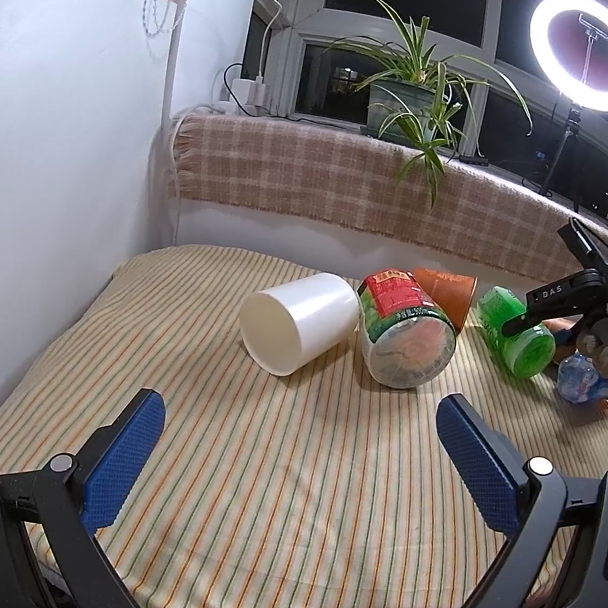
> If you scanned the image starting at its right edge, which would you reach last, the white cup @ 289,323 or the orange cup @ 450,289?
The white cup
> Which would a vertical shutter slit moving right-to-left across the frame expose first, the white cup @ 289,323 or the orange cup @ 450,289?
The orange cup
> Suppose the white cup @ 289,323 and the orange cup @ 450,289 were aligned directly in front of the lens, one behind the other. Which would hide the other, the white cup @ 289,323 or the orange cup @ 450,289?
The white cup
